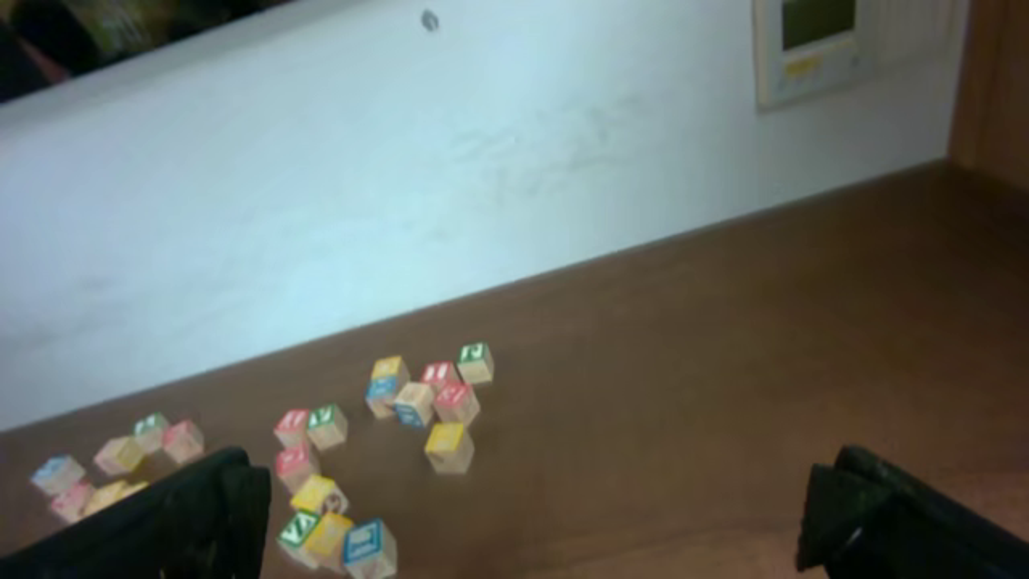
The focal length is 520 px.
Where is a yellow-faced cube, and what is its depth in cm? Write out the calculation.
Pixel: (447, 447)
Edge pixels: (449, 423), (449, 473)
Span in the image = 473 - 423 = 50 px
Physical span: about 4.4 cm
Distance = focal length * physical span / span in the image = 520 * 4.4 / 50 = 45.8 cm
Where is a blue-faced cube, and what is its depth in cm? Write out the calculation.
Pixel: (370, 547)
Edge pixels: (344, 549), (396, 549)
Span in the image = 396 - 344 = 52 px
Physical span: about 3.9 cm
Distance = focal length * physical span / span in the image = 520 * 3.9 / 52 = 39.0 cm
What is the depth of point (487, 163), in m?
0.641
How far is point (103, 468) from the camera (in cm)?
59.9
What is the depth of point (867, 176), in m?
0.687
